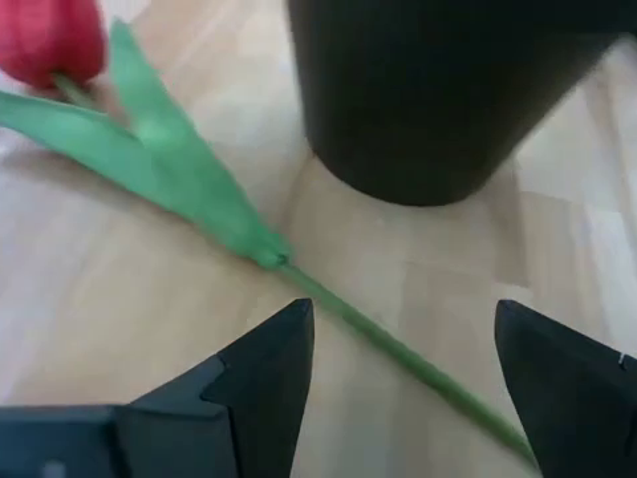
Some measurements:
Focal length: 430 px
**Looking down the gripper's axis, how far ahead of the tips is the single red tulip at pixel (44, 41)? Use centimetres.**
5.4 centimetres

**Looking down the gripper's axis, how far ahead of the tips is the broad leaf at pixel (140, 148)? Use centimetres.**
3.6 centimetres

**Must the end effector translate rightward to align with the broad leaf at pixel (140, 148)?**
nope

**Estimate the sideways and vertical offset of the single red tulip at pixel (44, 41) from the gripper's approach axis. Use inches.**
4.5 inches to the left, then 2.7 inches up

